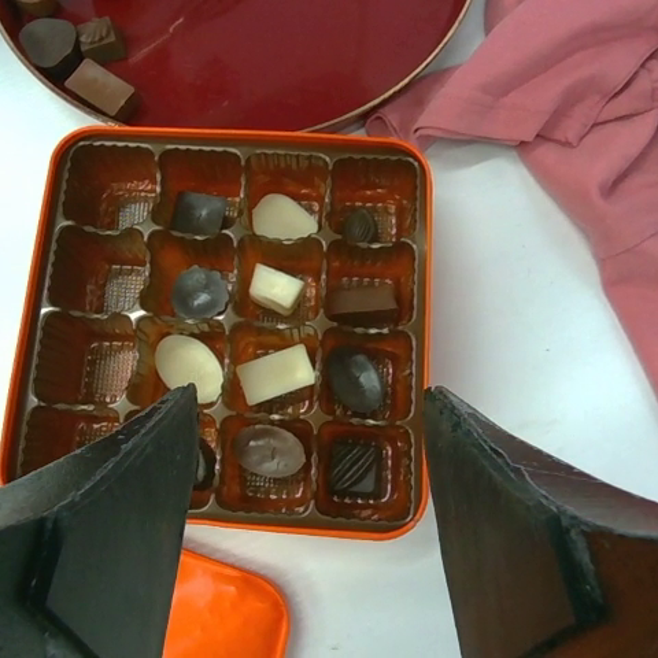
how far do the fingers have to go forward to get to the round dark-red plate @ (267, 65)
I'd say 26 cm.
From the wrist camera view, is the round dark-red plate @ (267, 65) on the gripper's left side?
yes
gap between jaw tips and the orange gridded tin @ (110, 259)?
It measures 20 cm.
